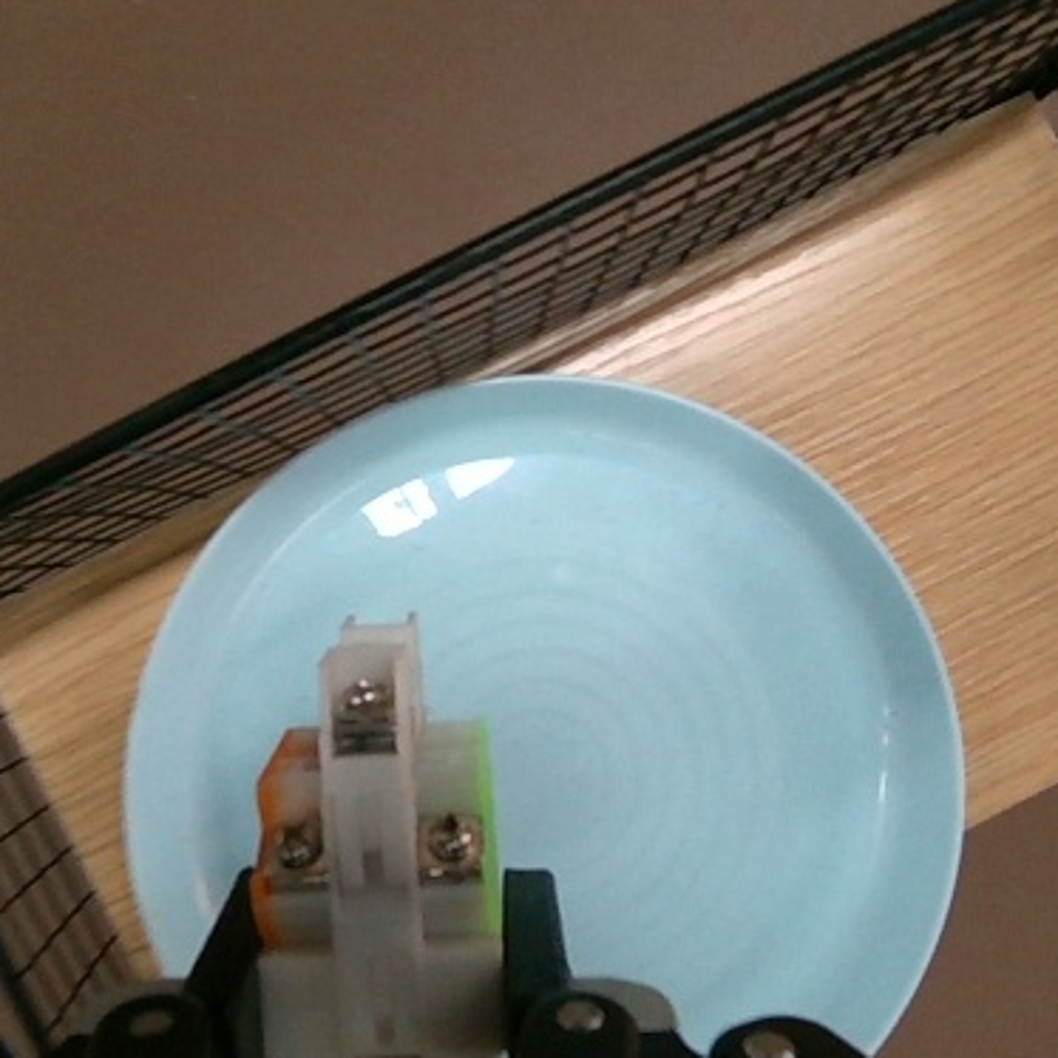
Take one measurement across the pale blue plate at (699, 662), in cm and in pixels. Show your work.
Actual span ≈ 18.0 cm
Opposite edges: (158, 643), (961, 760)
Apparent span = sqrt((961 - 158)^2 + (760 - 643)^2) = 811 px
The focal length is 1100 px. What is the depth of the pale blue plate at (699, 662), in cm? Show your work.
Distance = focal length * actual span / apparent span = 1100 * 18.0 / 811 = 24.4 cm
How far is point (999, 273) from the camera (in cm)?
26.2
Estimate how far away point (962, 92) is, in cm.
23.1
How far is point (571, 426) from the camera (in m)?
0.252
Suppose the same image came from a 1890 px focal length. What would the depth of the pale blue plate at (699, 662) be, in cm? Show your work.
Distance = focal length * actual span / apparent span = 1890 * 18.0 / 811 = 41.9 cm
